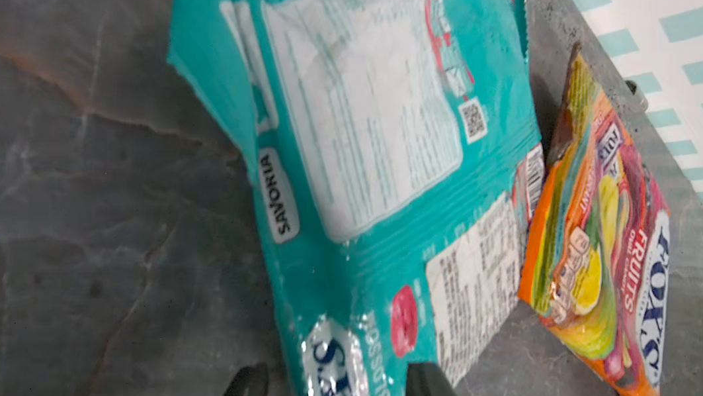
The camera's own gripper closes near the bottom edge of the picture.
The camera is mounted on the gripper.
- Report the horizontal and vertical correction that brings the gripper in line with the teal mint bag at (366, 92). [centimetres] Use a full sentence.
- The planar move that aligns the end effector with the teal mint bag is 0.9 cm right and 4.7 cm up.
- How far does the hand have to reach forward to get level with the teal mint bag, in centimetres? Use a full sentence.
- The forward offset of the teal mint bag from the gripper's fingertips along the tool axis is 4.6 cm.
